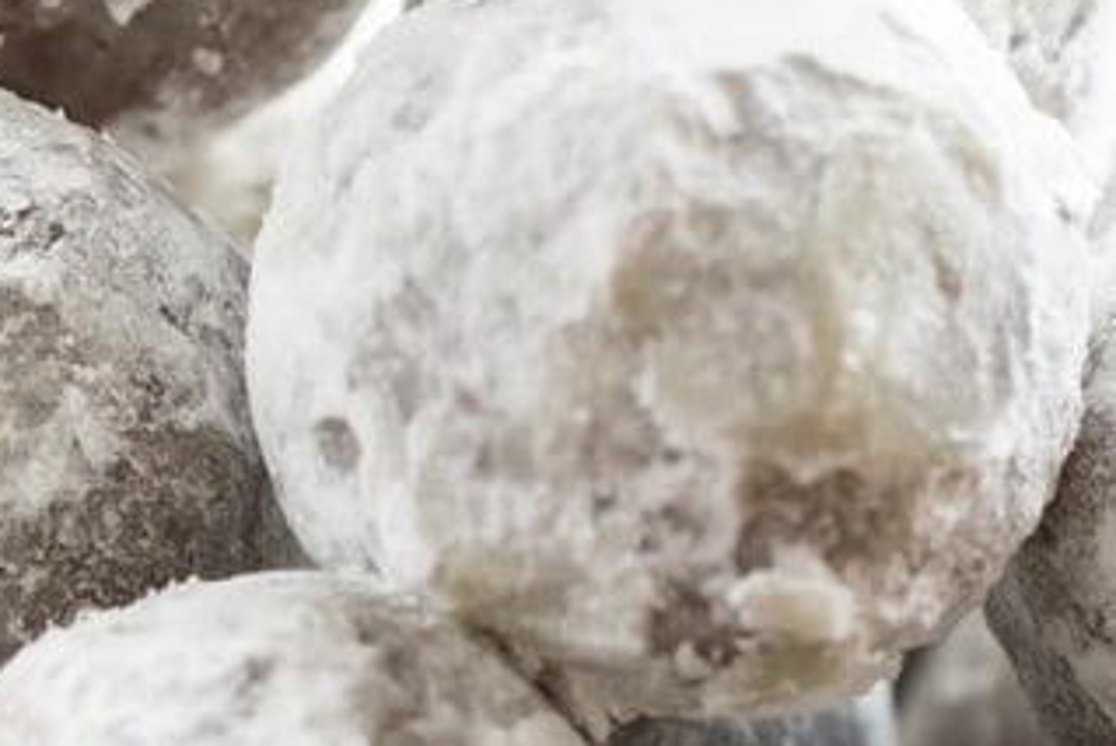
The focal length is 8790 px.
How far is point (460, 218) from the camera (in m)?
0.295
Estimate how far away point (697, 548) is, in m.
0.295
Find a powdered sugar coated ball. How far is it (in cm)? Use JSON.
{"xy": [669, 313], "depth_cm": 29.4}
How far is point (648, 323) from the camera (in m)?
0.294
